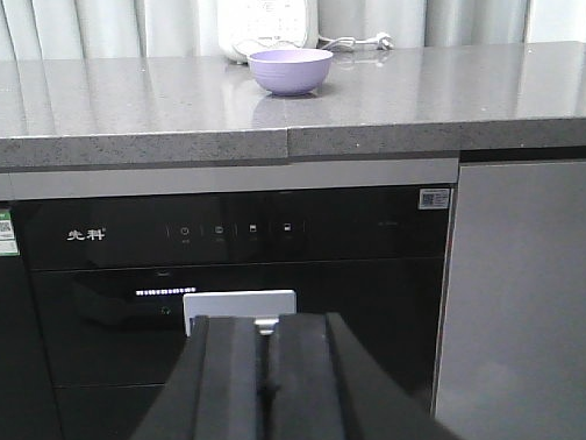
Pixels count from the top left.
What is the direct line distance between the surface at (330, 118) and the bowl at (291, 70)? Reply in plain English.
=> Looks like 0.127 metres.
The surface at (122, 55) or the surface at (566, 353): which one is nearer the camera? Reply in plain English.
=> That's the surface at (566, 353).
